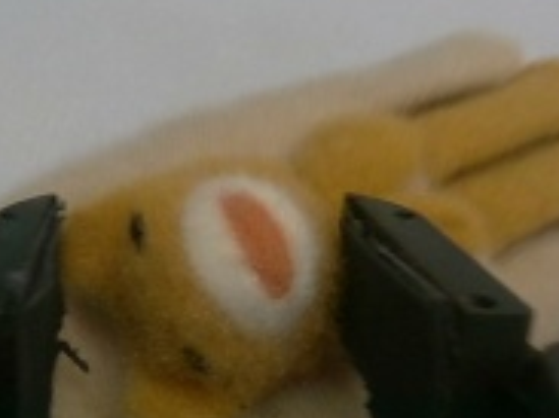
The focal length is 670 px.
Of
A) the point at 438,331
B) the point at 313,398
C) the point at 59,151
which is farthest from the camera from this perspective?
the point at 59,151

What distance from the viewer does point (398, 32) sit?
20.8 centimetres

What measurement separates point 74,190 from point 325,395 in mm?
82

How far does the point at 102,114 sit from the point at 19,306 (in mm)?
115

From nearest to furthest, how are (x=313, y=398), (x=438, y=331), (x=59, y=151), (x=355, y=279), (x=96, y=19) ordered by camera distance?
1. (x=438, y=331)
2. (x=355, y=279)
3. (x=313, y=398)
4. (x=59, y=151)
5. (x=96, y=19)

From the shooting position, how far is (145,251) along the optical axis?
10.2cm

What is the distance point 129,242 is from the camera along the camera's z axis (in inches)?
4.16

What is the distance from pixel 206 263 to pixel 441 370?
0.036 meters

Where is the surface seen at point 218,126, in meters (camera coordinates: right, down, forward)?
(-0.016, -0.022, 0.175)

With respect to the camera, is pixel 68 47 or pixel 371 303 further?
pixel 68 47

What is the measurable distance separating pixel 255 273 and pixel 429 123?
74 mm

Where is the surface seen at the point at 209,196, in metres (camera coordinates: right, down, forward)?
(-0.012, -0.002, 0.107)

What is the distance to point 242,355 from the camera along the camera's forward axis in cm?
9.8

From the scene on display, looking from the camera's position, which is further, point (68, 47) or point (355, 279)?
point (68, 47)

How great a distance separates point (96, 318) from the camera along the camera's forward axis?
119 mm

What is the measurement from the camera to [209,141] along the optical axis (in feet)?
0.557

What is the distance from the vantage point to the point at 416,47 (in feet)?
0.675

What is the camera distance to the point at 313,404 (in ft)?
0.394

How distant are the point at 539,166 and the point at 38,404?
0.380 feet

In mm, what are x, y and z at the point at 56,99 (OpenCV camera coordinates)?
(-62, -31, 178)

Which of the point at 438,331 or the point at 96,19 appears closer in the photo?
the point at 438,331

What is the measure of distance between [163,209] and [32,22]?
116mm

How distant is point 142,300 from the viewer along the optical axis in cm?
10.3
